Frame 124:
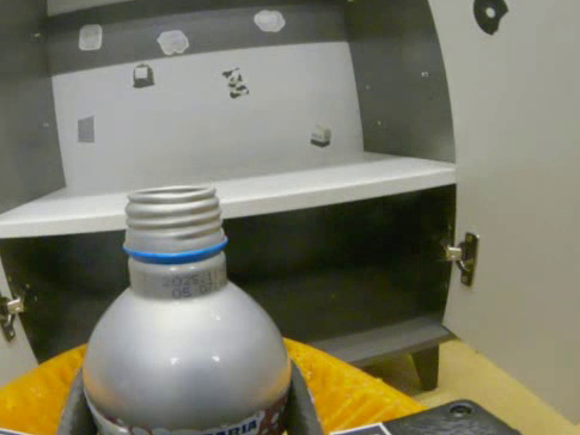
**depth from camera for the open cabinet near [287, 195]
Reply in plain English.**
Close to 30.5 centimetres.

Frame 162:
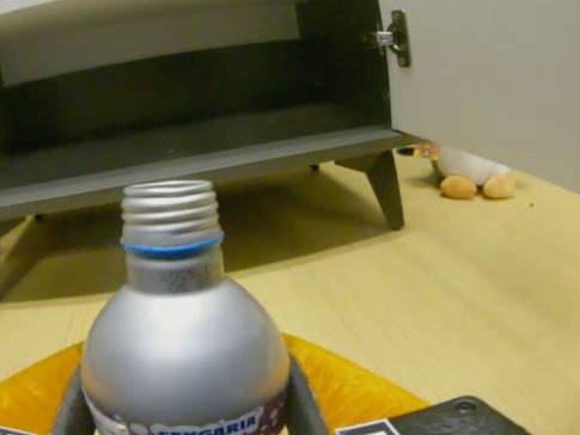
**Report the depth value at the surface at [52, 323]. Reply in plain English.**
That's 29.0 centimetres.

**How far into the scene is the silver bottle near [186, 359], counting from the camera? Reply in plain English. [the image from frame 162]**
Looks like 7.9 centimetres.

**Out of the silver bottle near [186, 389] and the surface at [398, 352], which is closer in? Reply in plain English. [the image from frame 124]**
Looks like the silver bottle near [186, 389].

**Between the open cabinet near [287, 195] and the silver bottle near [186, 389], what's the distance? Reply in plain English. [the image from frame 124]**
They're about 23.9 centimetres apart.

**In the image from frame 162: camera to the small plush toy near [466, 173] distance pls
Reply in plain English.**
I'd say 46.8 centimetres.

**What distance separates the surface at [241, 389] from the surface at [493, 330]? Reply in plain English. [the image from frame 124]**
Straight line: 31.4 centimetres.

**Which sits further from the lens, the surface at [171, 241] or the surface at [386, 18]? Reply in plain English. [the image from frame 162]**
Probably the surface at [386, 18].

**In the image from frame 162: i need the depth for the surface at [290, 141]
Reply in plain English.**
It's roughly 35.7 centimetres from the lens.

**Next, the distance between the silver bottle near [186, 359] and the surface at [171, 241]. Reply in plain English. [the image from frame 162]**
roughly 3.1 centimetres

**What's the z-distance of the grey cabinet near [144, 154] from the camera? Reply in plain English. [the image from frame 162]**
The grey cabinet near [144, 154] sits about 35.9 centimetres away.

